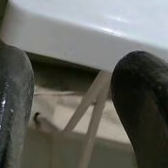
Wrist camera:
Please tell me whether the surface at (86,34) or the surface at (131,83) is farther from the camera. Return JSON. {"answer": "surface at (86,34)"}
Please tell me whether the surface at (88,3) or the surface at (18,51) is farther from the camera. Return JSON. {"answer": "surface at (88,3)"}
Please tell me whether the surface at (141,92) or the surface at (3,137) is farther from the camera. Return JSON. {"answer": "surface at (141,92)"}
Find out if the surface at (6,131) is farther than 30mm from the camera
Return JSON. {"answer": true}
